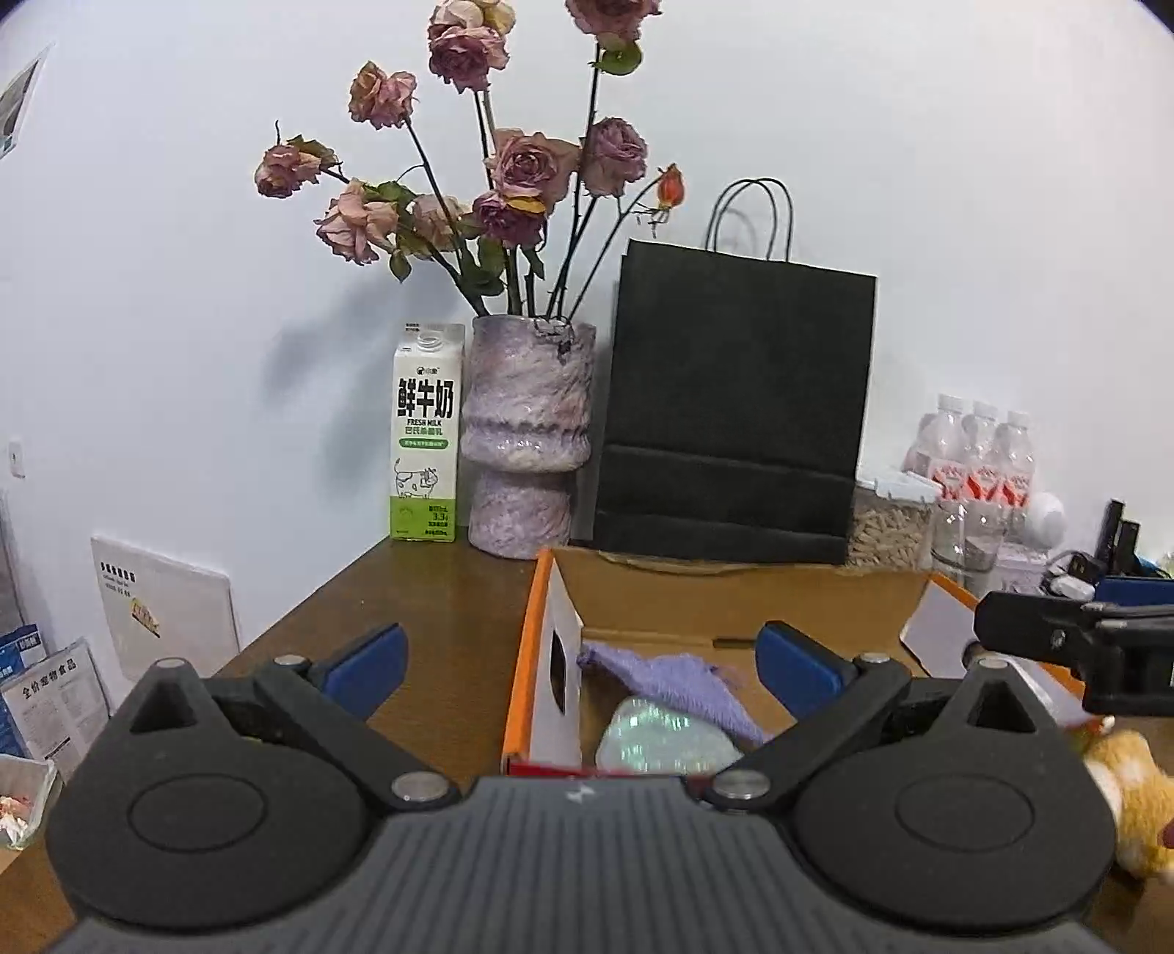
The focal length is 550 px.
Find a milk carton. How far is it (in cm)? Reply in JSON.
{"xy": [428, 434], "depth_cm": 56.2}
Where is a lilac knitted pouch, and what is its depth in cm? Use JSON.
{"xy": [672, 679], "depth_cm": 34.2}
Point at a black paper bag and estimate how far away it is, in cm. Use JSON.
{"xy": [738, 404], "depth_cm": 51.2}
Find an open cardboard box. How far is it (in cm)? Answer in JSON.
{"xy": [525, 661], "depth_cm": 24.1}
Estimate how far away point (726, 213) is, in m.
0.571
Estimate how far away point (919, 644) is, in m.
0.390
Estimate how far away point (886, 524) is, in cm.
51.9
